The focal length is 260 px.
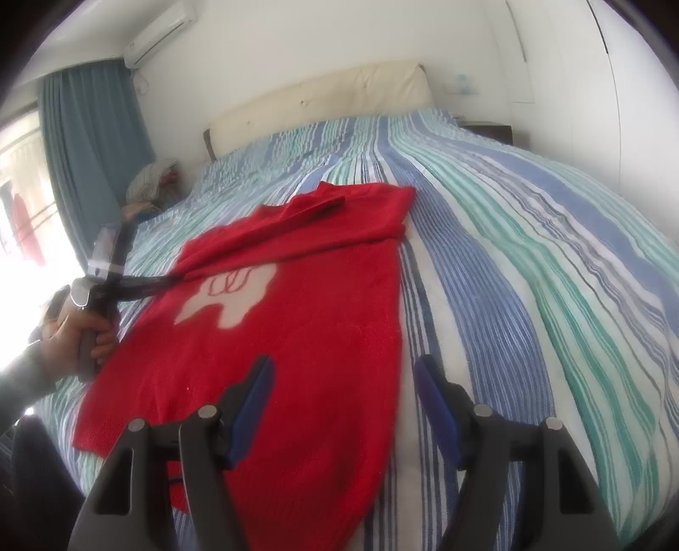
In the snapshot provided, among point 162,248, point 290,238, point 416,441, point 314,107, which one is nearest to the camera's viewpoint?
point 416,441

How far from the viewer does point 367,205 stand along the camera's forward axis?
33.7 cm

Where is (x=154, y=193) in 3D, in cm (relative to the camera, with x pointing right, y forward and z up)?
(-159.0, 169.5, 82.1)

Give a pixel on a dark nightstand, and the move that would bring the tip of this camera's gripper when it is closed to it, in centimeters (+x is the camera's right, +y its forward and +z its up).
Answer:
(492, 129), offset (89.7, 101.6, 99.5)

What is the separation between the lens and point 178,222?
79.2 cm

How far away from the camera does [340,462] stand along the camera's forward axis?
0.109 meters

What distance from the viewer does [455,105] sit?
1360mm

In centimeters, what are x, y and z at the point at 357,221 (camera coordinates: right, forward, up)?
(1.9, 30.2, 8.1)

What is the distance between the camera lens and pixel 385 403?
0.129m

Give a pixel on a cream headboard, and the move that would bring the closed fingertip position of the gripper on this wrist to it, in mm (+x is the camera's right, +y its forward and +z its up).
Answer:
[322, 101], offset (-121, 1222, 1240)

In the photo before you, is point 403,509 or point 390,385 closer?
point 403,509

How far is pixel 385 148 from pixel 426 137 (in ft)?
0.555

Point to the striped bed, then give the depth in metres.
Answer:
(530, 262), 0.182 metres

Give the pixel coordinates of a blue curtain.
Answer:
(93,140)

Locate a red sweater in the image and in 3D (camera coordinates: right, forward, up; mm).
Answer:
(305, 322), at (-27, 194, -24)

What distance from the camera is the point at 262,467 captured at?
11.3 centimetres

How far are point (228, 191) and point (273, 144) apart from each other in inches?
25.07

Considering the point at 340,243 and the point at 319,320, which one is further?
the point at 340,243

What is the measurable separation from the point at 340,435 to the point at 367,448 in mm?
16

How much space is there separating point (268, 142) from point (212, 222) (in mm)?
1172

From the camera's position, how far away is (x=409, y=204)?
1.063 ft

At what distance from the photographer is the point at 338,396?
0.139 meters
